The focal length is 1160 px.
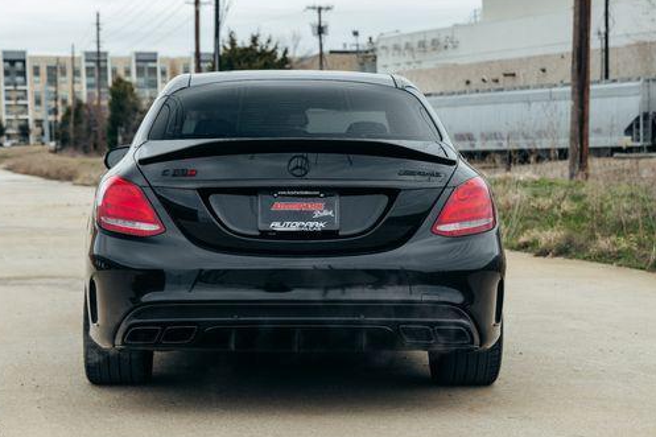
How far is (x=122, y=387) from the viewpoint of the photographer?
18.7 feet

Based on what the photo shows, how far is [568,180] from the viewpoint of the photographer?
19.3 meters

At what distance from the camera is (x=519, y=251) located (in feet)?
42.5

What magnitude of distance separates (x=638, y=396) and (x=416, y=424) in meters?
1.27

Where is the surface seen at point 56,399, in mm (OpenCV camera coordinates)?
(-1290, 858, 5467)

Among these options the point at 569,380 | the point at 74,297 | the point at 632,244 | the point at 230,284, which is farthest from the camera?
the point at 632,244

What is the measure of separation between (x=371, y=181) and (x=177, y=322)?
1030mm

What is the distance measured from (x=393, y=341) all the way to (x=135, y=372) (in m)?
1.41

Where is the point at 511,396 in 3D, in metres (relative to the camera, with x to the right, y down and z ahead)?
(0.88, 0.86, 5.58)

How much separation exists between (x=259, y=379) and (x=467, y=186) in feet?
5.12

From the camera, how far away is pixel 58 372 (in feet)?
20.0

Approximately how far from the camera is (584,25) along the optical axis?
67.6 ft

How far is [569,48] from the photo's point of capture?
232ft

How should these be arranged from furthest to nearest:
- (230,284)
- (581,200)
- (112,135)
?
(112,135) > (581,200) > (230,284)

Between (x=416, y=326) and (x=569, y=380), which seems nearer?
(x=416, y=326)

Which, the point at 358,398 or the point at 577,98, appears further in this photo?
the point at 577,98

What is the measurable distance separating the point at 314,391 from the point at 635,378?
1715 mm

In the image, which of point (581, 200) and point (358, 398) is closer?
point (358, 398)

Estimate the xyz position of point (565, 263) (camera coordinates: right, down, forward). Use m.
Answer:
(2.37, 0.45, 11.64)

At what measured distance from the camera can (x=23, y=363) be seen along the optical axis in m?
6.38

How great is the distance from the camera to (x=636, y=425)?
502 cm

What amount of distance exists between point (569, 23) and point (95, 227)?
224 feet

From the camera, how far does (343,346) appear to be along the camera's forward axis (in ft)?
16.3
